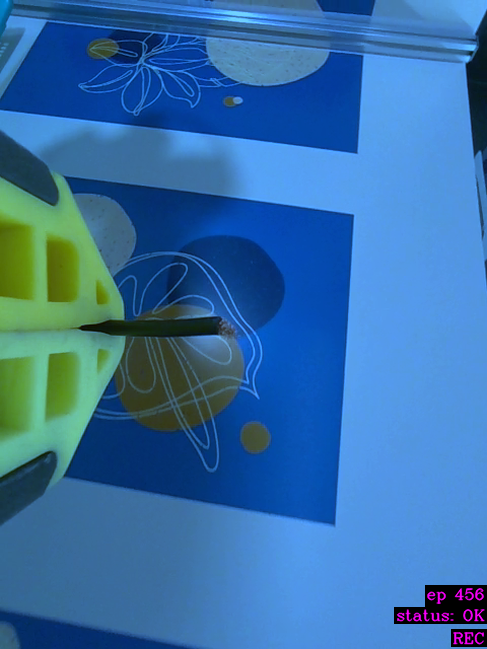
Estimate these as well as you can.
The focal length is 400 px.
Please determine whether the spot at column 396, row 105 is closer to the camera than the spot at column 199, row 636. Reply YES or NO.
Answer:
NO.
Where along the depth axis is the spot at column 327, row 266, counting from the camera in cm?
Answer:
54.9 cm.
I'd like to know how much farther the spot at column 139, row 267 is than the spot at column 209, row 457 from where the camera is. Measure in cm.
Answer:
10.2 cm.
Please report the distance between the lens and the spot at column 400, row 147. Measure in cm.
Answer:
64.2 cm.
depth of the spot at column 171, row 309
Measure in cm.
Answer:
51.8 cm.
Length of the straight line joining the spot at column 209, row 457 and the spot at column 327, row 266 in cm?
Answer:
29.4 cm.
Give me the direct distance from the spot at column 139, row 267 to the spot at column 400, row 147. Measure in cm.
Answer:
45.8 cm.
